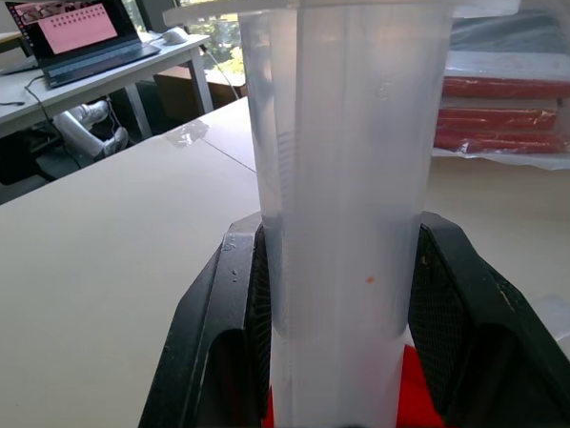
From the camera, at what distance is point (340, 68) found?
0.198 ft

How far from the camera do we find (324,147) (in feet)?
0.21

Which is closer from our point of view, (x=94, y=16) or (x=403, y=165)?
(x=403, y=165)

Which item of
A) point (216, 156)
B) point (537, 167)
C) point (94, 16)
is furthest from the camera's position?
point (94, 16)

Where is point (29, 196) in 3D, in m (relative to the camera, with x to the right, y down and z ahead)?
(-0.322, -0.022, 0.463)

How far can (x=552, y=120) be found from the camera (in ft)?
1.05

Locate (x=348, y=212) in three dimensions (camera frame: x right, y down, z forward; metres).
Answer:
(0.012, 0.000, 0.069)

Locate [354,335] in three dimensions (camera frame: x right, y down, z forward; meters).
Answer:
(0.015, 0.026, 0.080)

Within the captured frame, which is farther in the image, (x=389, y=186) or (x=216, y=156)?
(x=216, y=156)

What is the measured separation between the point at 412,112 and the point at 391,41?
0.043 ft

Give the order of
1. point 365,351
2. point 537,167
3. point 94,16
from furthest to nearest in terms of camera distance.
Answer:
point 94,16, point 537,167, point 365,351

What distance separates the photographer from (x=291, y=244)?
0.07 metres

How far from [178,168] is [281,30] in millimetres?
430

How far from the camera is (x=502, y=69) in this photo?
0.33m

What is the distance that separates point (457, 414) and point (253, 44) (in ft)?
0.25

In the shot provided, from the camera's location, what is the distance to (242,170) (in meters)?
0.45

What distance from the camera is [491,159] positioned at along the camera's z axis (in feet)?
1.06

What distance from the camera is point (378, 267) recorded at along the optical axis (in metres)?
0.07

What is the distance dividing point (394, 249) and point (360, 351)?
0.081ft

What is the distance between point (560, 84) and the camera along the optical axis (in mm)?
311

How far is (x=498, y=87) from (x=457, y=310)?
1.081 feet

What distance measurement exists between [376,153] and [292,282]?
0.102 ft

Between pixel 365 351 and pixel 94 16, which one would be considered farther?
pixel 94 16
